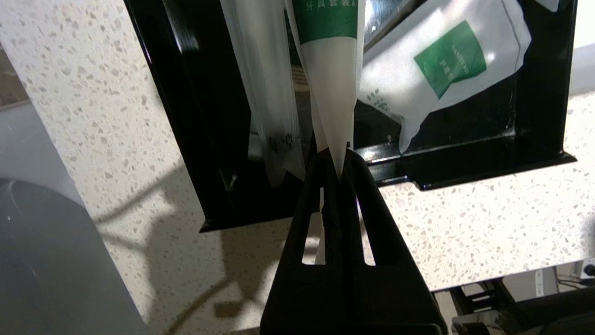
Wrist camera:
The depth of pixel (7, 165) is 0.515 m.
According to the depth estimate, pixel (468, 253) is 0.251 m from the camera.
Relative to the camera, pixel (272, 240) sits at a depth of 0.255 m.
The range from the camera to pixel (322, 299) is 0.074 m.
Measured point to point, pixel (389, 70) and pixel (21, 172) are 0.566 m apart.
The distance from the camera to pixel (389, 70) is 0.178 m.
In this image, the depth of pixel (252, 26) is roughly 0.183 m.
